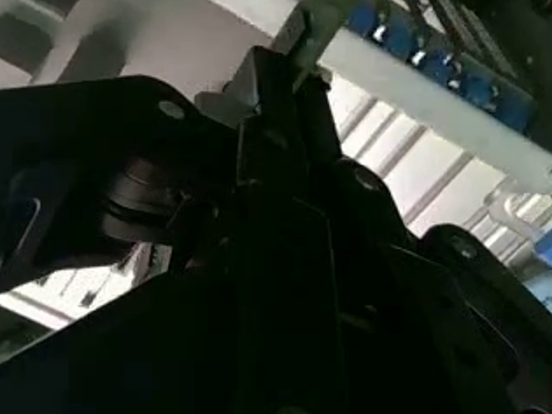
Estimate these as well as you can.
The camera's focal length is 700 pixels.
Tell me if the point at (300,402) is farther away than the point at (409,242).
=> no
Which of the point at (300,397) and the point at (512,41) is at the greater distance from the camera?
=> point at (512,41)
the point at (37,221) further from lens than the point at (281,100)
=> no
